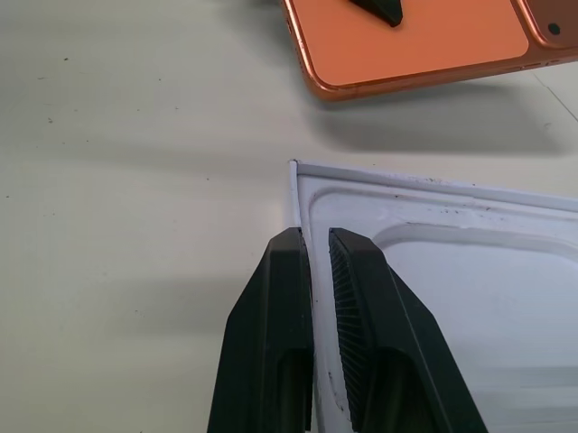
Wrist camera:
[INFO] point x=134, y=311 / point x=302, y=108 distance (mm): 119
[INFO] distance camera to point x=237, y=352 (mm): 61
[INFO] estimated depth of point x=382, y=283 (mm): 69
